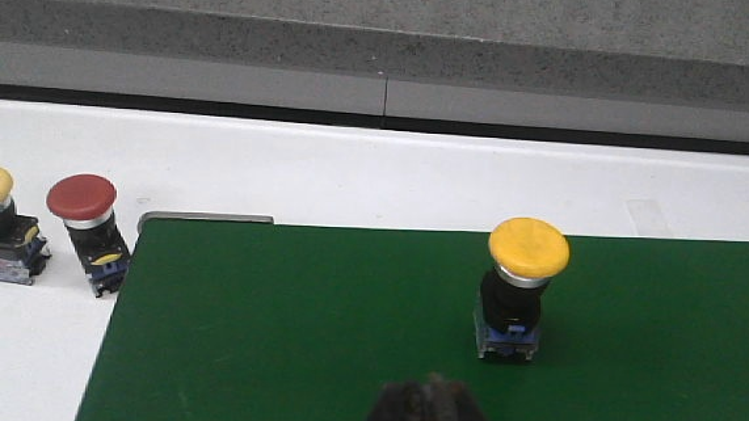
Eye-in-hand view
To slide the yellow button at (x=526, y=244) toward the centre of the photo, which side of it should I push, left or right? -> right
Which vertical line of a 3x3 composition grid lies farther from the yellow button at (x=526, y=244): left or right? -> left
